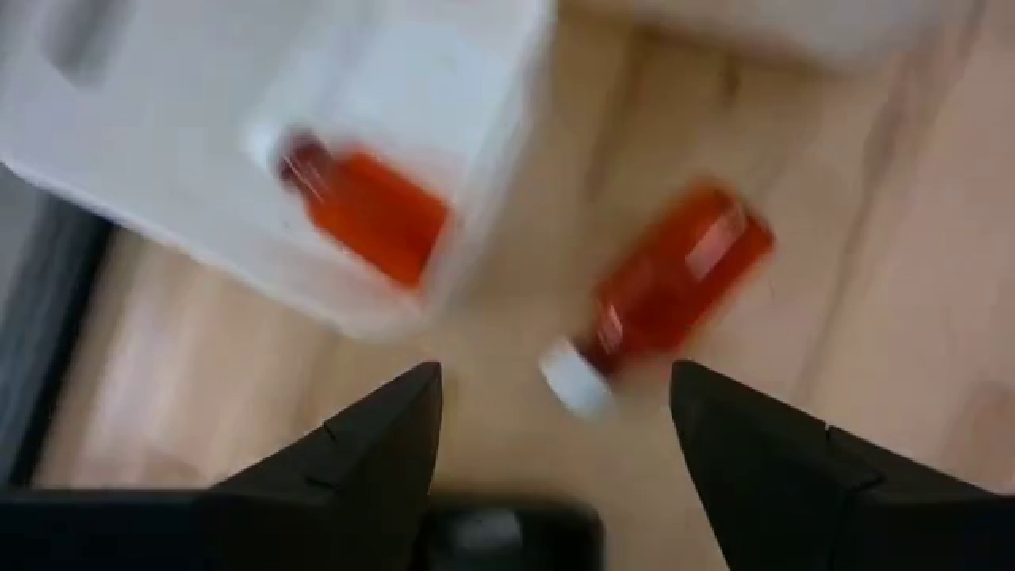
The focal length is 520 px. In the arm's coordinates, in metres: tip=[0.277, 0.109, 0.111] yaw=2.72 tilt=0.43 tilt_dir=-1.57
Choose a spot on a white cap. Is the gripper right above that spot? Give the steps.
White cap: pixel (576, 381)
Where the gripper would land: (584, 347)
Error right in the picture: about -0.003 m
Error up in the picture: about -0.013 m
Picture right, in the arm's axes = (cos(yaw), sin(yaw)) = (cos(2.72), sin(2.72)) = (-0.912, 0.409)
Picture up, in the arm's axes = (-sin(yaw), cos(yaw)) = (-0.409, -0.912)
Move = error right * picture right + error up * picture up = -0.003 * (-0.912, 0.409) + (-0.013) * (-0.409, -0.912) = (0.008, 0.011) m
Target = tip + move = (0.277, 0.109) + (0.008, 0.011) = (0.285, 0.120) m
Distance to move = sqrt(0.008^2 + 0.011^2) = 0.014 m
Lined up (within 0.02 m)? 0.014 < 0.02, so yes
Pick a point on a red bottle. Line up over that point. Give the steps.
Red bottle: pixel (695, 252)
Where the gripper would land: (584, 347)
Error right in the picture: about 0.044 m
Error up in the picture: about 0.038 m
Picture right, in the arm's axes = (cos(yaw), sin(yaw)) = (cos(2.72), sin(2.72)) = (-0.912, 0.409)
Picture up, in the arm's axes = (-sin(yaw), cos(yaw)) = (-0.409, -0.912)
Move = error right * picture right + error up * picture up = 0.044 * (-0.912, 0.409) + 0.038 * (-0.409, -0.912) = (-0.056, -0.017) m
Target = tip + move = (0.277, 0.109) + (-0.056, -0.017) = (0.221, 0.092) m
Distance to move = sqrt((-0.056)^2 + (-0.017)^2) = 0.059 m
Already lined up (within 0.02 m)? 0.059 >= 0.02, so no
